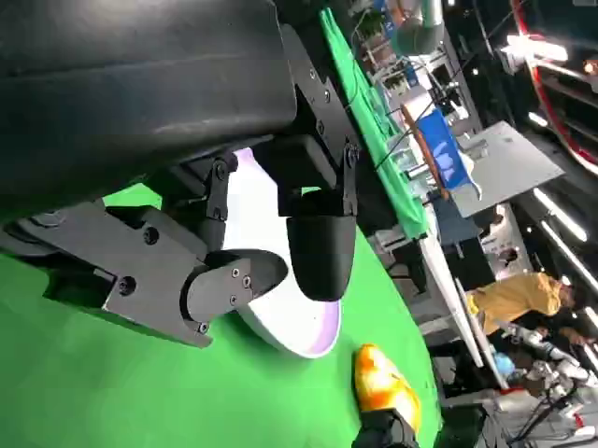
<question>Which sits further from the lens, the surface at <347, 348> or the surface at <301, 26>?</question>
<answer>The surface at <301, 26></answer>
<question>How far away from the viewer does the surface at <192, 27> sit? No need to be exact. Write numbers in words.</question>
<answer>Seven centimetres</answer>
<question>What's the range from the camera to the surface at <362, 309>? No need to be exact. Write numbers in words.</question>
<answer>Fifty-two centimetres</answer>
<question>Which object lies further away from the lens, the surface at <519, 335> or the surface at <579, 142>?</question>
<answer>The surface at <579, 142></answer>
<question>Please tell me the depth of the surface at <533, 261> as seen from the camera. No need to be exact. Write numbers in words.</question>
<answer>Five hundred forty-seven centimetres</answer>
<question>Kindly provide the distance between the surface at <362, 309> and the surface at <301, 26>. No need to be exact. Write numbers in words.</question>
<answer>Sixty-seven centimetres</answer>
